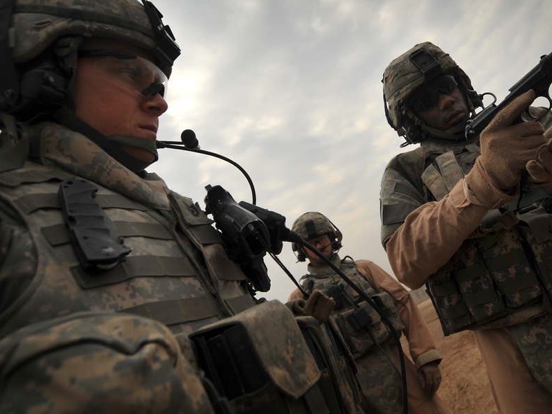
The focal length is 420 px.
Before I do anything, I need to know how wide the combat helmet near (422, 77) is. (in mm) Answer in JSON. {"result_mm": 244}
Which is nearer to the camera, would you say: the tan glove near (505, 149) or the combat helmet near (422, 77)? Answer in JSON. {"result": "tan glove"}
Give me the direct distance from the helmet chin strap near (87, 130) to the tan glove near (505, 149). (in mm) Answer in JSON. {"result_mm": 648}
